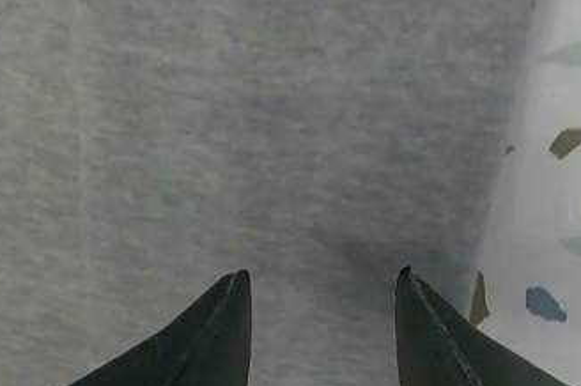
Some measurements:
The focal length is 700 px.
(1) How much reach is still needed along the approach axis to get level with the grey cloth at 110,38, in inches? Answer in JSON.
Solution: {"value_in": 2.3}
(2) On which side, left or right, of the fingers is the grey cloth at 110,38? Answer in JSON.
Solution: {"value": "left"}
